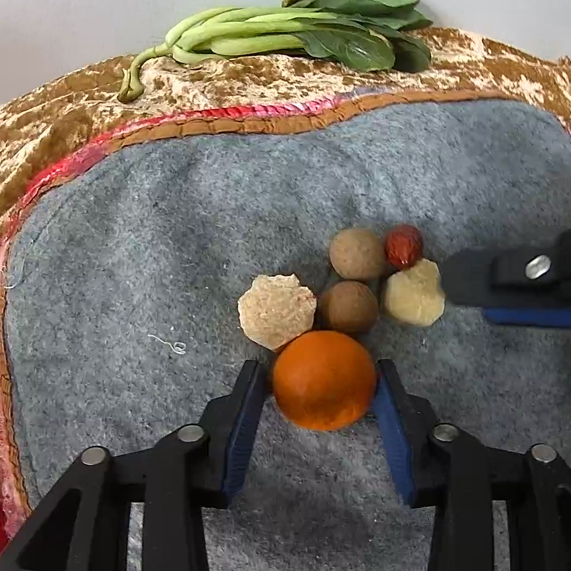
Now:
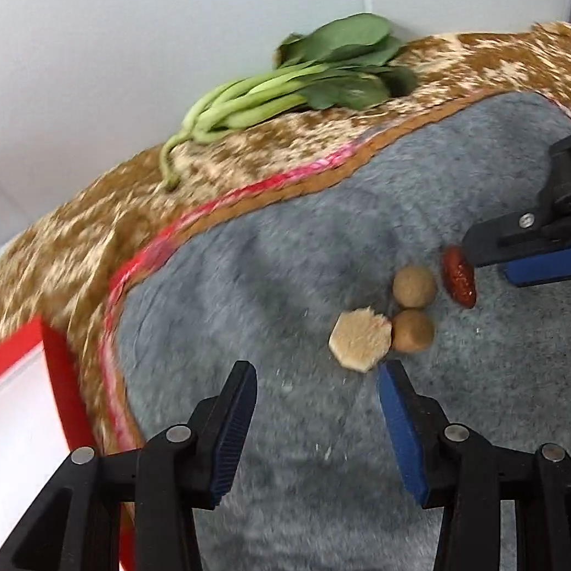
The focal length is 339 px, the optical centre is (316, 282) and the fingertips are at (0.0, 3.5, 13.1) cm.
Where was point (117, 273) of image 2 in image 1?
[40, 174]
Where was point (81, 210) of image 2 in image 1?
[33, 105]
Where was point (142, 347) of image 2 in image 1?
[32, 261]
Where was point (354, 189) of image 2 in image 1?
[324, 142]
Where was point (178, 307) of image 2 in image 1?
[83, 223]
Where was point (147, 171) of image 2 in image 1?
[112, 78]
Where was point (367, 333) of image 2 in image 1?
[285, 306]
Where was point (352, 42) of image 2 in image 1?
out of view
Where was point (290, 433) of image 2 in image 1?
[170, 407]
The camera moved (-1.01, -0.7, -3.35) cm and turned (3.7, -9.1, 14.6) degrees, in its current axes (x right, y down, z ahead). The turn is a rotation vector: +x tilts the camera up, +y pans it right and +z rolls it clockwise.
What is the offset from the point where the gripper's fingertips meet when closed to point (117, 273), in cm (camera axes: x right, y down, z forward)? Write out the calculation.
Match in image 1: (40, 174)
Lens distortion: too large to triangulate
Depth by eye ≈ 19.2 cm
Right of the camera ≈ -12.9 cm
Down from the camera ≈ -0.6 cm
From the fingertips = (right, down, depth) - fingertips = (-12.9, -0.6, 19.2) - (0.0, 3.5, 13.1) = (-12.9, -4.1, 6.1) cm
Between the fingers? no
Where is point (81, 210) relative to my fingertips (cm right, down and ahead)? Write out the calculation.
Match in image 1: (33, 105)
Lens distortion: too large to triangulate
Depth by eye ≈ 23.5 cm
Right of the camera ≈ -20.2 cm
Down from the camera ≈ -6.2 cm
From the fingertips = (right, down, depth) - fingertips = (-20.2, -6.2, 23.5) - (0.0, 3.5, 13.1) = (-20.2, -9.7, 10.4) cm
Between the fingers? no
